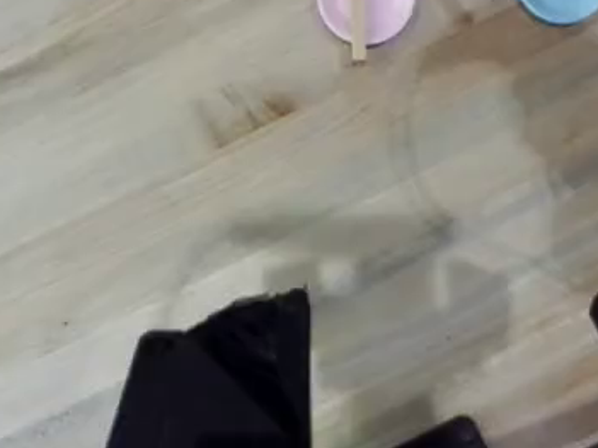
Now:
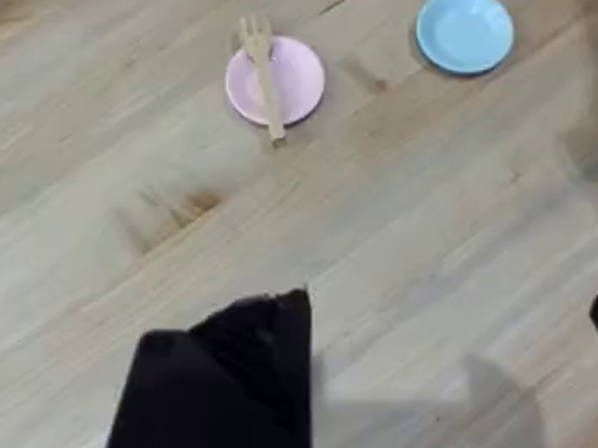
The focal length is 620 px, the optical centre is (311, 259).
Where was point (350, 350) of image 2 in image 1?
[383, 268]
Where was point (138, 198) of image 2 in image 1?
[218, 94]
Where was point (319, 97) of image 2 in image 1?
[405, 22]
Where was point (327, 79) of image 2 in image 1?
[417, 3]
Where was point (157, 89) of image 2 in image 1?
out of view
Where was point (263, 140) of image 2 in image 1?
[343, 55]
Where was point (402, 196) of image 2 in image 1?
[462, 136]
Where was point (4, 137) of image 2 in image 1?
[98, 6]
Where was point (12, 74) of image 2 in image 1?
out of view
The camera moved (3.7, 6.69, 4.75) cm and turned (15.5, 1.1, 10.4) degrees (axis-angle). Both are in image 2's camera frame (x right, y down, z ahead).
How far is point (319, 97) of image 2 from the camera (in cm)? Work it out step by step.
Same point in image 1: (405, 22)
Lens distortion: small
Without the rotation = (405, 22) rotated by (-15.5, -1.1, -10.4) degrees = (360, 189)
Shift in y = 189 - 97 = 92 px
Pixels from centre = 189 - 259 = -70 px
Depth = (focal length * move down - pixels from centre * move ahead) / shift = (620 * 6.69 - (-70) * 4.75) / 92 = (4147.8 - (-332.5)) / 92 = 4480.3 / 92 = 48.7 cm
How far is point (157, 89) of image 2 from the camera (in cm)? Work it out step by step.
Same point in image 1: out of view, so can't triangulate
Depth by eye ~ 50.5 cm
